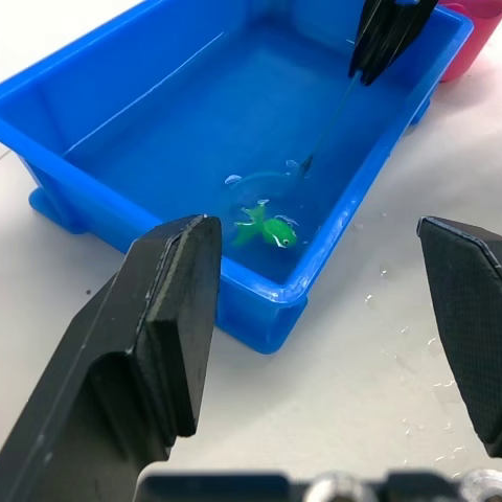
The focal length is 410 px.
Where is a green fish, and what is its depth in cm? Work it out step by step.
Location: (278, 234)
Edges: (235, 224), (289, 226)
Span in pixels = √((289 − 235)² + (226 − 224)²) = 54 px
Actual span ≈ 3.1 cm
Distance = focal length × actual span / span in pixels = 410 × 3.1 / 54 = 23.5 cm
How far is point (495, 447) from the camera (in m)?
0.065
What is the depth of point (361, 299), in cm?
23.4
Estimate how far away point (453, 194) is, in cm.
29.9
